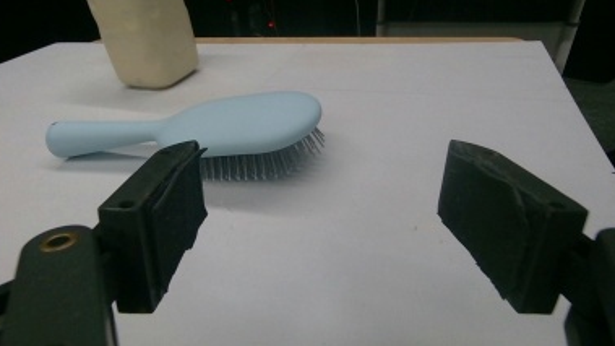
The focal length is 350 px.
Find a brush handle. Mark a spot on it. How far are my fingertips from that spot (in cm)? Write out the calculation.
Where the fingertips would meet: pixel (321, 174), depth ~ 11.2 cm
Brush handle: pixel (75, 138), depth ~ 27.1 cm
Forward = object depth - fingertip depth = 27.1 - 11.2 = 15.9 cm
Right of the fingertips ~ -17.7 cm
Down from the fingertips ~ -1.8 cm
Distance = sqrt(forward**2 + right**2 + down**2) = sqrt(15.9**2 + (-17.7)**2 + (-1.8)**2) = 23.9 cm
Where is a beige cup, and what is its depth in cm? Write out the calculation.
Position in the image: (137, 7)
Edges: (105, 45), (189, 22)
Size in the image = sqrt((189 - 105)**2 + (45 - 22)**2) = 87 px
True size ~ 9.5 cm
Distance = focal length * true size / size in the image = 350 * 9.5 / 87 = 38.2 cm
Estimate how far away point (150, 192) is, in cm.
7.1
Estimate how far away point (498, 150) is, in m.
0.246
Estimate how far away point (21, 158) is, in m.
0.305
